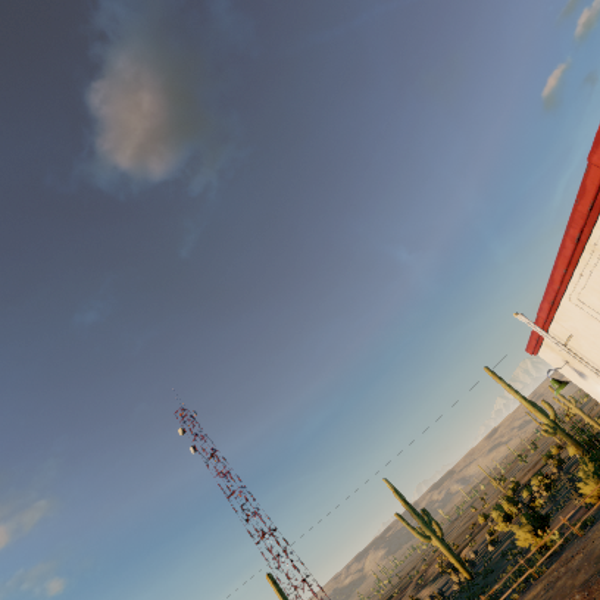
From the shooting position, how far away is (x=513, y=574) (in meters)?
24.2

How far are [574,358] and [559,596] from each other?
430 inches

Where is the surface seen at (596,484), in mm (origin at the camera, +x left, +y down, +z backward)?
(-13330, 8268, -21696)

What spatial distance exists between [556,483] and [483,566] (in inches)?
612

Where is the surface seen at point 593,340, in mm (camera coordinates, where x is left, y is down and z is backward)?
(-4992, 675, -8163)

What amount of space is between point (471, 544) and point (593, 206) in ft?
271

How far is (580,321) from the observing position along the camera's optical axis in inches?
313

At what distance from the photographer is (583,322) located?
311 inches

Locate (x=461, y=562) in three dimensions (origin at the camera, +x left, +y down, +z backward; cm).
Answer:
(-1337, 2173, -3983)

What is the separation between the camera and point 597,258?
5957 millimetres

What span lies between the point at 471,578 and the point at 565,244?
3880 cm

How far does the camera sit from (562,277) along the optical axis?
693 centimetres

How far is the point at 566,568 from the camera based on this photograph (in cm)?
1783

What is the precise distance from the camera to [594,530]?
63.1ft

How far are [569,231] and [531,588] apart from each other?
20167 millimetres

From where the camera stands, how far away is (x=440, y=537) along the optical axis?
40761 mm

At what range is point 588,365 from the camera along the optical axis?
8957 millimetres
